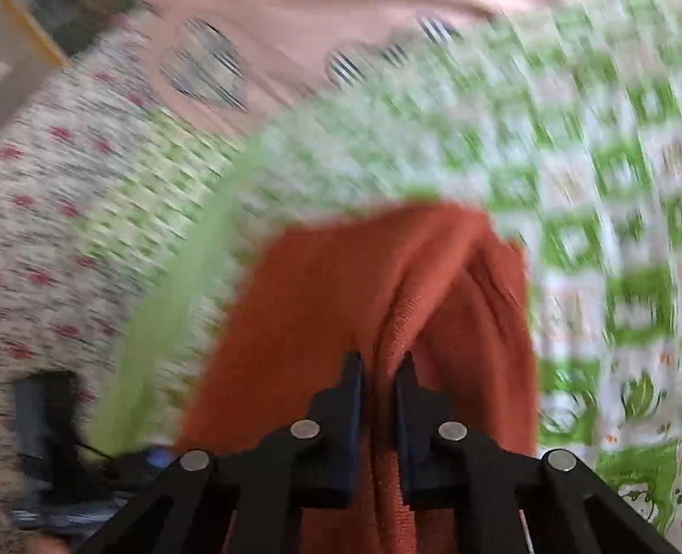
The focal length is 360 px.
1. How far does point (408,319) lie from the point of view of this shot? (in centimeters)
Roughly 12.6 centimeters
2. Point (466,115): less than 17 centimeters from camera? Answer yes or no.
No
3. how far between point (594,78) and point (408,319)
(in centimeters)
Roughly 25.9 centimeters
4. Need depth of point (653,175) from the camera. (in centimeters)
Roughly 15.2 centimeters
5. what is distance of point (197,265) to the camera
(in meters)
Roughly 0.535 meters
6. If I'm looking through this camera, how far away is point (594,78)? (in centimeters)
Roughly 19.9 centimeters
